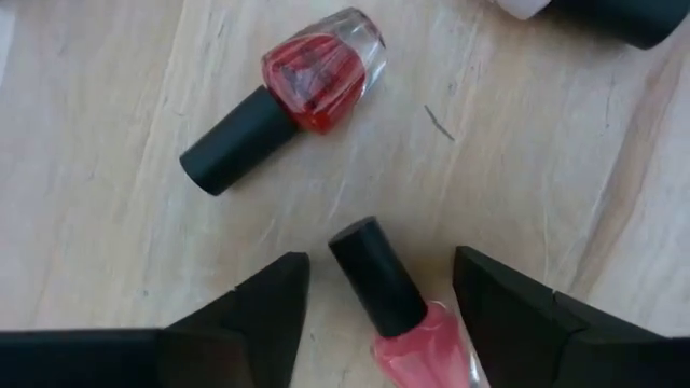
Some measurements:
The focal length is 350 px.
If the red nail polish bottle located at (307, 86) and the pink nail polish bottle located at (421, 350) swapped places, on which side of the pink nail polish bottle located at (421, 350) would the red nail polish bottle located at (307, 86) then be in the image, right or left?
right
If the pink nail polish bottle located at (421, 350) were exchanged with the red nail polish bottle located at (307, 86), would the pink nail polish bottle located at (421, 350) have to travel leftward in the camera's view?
yes
